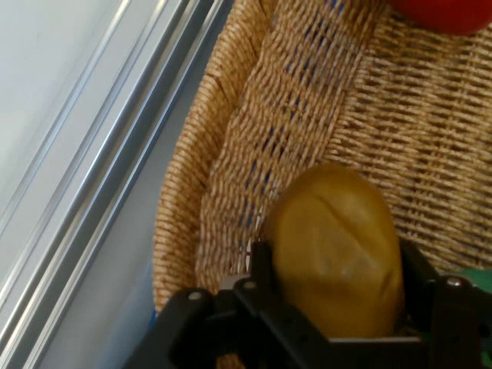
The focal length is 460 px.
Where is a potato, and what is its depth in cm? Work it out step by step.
Pixel: (338, 249)
Endpoints: (277, 274), (397, 236)
Span in pixels = √((397 - 277)² + (274 - 236)²) = 126 px
Physical span ≈ 4.4 cm
Distance from the camera = focal length × physical span / span in pixels = 460 × 4.4 / 126 = 16.1 cm
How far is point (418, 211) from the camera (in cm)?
22.1
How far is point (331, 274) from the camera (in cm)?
15.3
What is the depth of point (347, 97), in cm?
24.3
